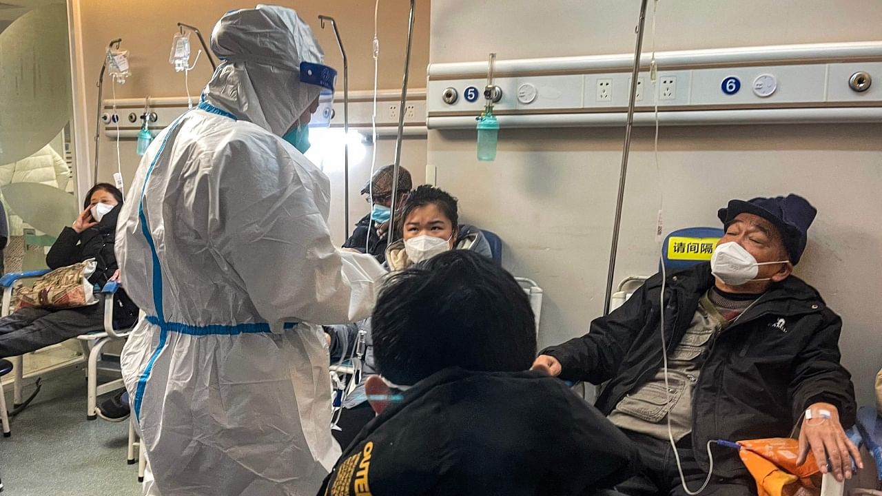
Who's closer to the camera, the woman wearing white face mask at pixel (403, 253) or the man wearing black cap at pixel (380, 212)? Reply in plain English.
Between the man wearing black cap at pixel (380, 212) and the woman wearing white face mask at pixel (403, 253), the nearer to the camera turns out to be the woman wearing white face mask.
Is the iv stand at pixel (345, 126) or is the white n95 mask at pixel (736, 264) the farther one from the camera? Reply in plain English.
Between the iv stand at pixel (345, 126) and the white n95 mask at pixel (736, 264), the more distant from the lens is the iv stand.
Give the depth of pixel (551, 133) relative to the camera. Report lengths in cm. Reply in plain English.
The camera sees pixel (551, 133) at a depth of 248.4 centimeters.
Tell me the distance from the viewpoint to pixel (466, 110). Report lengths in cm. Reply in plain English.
In camera coordinates, pixel (466, 110) has a depth of 252.7 centimeters.
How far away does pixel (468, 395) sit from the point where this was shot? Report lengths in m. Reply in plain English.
In this image, the depth of pixel (468, 395) is roughly 1.188 meters.
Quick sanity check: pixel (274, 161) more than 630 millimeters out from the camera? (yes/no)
yes
